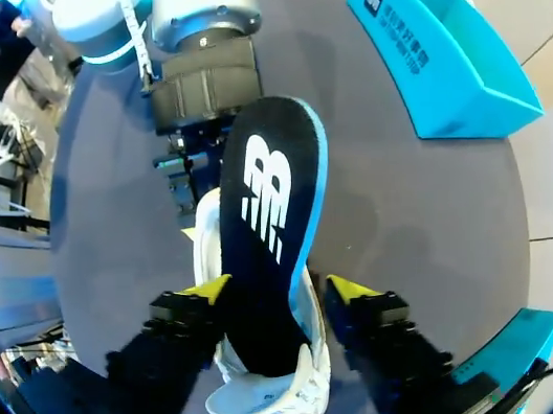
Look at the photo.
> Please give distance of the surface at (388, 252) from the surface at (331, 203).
9.5 centimetres
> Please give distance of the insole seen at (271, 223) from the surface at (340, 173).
17.8 centimetres
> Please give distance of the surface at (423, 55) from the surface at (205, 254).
34.2 centimetres
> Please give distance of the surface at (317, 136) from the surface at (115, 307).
33.4 centimetres
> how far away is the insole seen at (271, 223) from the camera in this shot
10.3 centimetres
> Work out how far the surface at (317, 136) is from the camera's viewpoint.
8.0 centimetres
